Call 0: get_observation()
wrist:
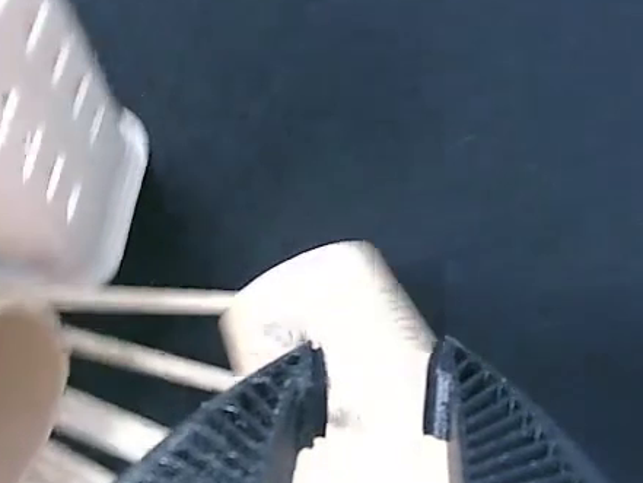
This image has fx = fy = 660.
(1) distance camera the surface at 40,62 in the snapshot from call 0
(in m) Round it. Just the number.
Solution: 0.18
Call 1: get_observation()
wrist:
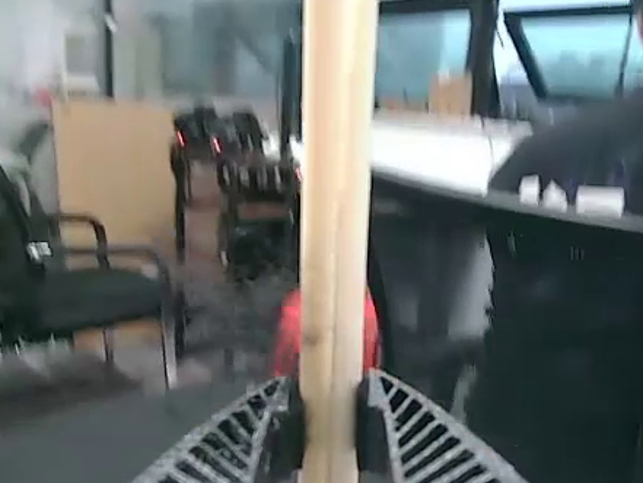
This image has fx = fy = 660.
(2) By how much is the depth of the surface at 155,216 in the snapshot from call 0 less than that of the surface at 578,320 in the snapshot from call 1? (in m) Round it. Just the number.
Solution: 0.29
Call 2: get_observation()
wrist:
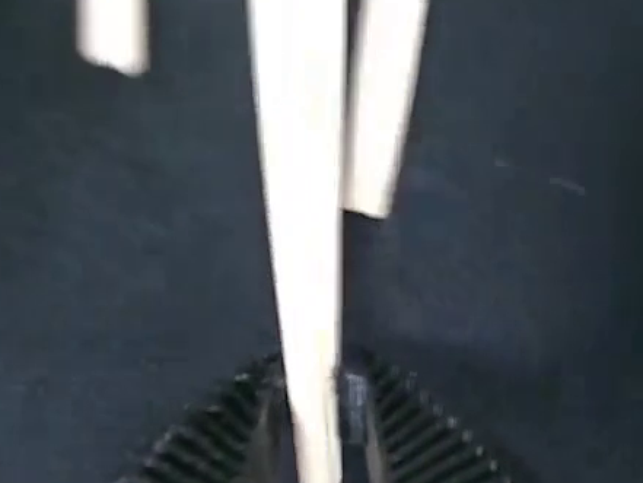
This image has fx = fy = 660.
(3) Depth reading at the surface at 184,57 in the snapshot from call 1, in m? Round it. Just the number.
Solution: 2.69
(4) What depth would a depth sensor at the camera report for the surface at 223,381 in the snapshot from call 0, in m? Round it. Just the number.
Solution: 0.24
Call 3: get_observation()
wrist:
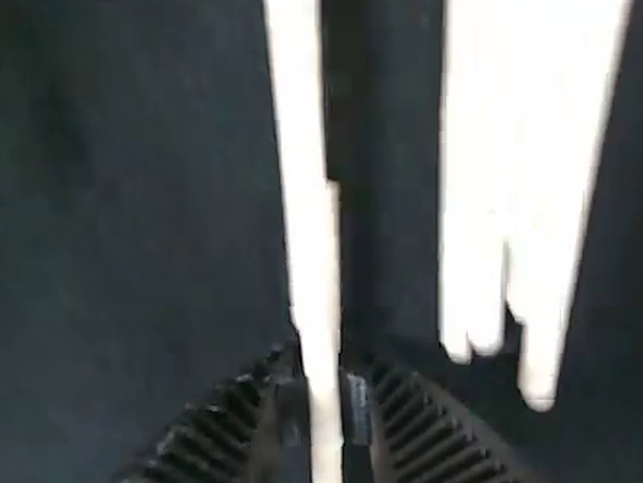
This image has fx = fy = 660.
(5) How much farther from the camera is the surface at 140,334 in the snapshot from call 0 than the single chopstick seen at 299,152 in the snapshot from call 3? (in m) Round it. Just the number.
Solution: 0.14
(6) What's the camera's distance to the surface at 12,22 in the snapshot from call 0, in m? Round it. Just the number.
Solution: 0.17
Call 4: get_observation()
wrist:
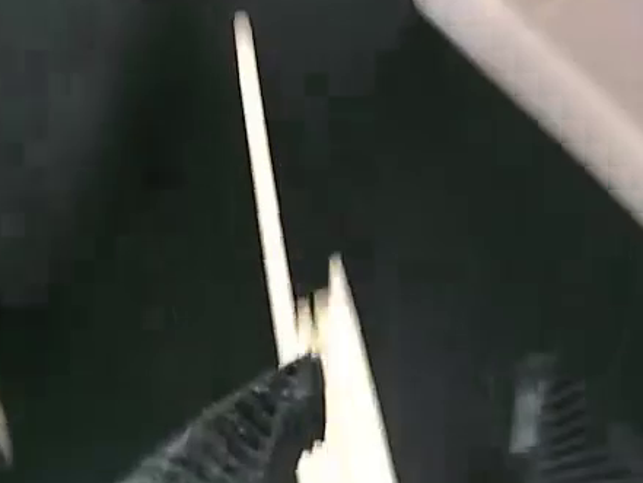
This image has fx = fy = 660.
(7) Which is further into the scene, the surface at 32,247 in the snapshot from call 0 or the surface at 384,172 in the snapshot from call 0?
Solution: surface at 384,172 in the snapshot from call 0
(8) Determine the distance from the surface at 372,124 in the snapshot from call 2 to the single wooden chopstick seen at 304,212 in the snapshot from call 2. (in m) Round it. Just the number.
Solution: 0.02
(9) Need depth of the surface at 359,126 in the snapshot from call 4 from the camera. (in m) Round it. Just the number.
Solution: 0.22
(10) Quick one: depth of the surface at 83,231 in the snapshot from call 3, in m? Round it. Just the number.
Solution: 0.12
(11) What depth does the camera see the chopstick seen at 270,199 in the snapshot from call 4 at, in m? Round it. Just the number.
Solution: 0.21
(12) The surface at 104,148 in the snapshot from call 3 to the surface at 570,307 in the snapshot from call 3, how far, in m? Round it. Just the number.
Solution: 0.09
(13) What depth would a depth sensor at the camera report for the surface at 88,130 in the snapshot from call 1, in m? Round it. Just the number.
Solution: 1.74
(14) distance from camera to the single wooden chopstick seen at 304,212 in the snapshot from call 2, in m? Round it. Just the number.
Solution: 0.11
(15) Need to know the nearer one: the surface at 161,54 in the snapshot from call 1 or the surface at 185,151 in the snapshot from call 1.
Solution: surface at 185,151 in the snapshot from call 1
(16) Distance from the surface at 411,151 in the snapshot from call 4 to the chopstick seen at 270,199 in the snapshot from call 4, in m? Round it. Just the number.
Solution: 0.05
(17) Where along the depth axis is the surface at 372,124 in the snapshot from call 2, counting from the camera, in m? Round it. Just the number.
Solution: 0.11
